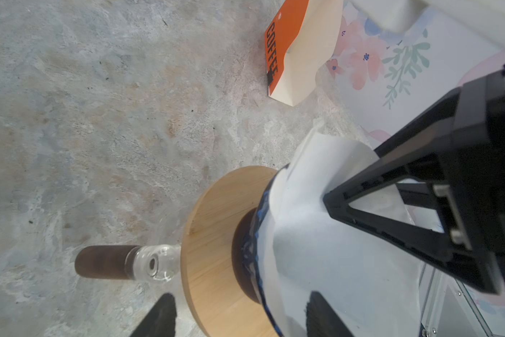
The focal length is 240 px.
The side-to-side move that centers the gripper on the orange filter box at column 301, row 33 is 3.5 inches to the right.
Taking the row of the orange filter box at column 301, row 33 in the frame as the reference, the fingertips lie below it.
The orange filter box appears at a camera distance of 13.3 inches.
